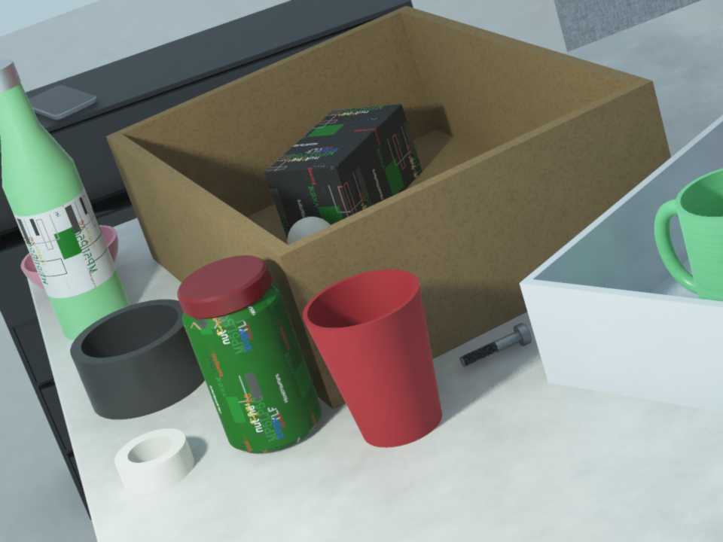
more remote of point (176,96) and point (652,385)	Point (176,96)
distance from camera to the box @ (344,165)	1.43 m
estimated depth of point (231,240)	1.25 m
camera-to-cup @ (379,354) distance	1.09 m
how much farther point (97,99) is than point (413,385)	1.37 m
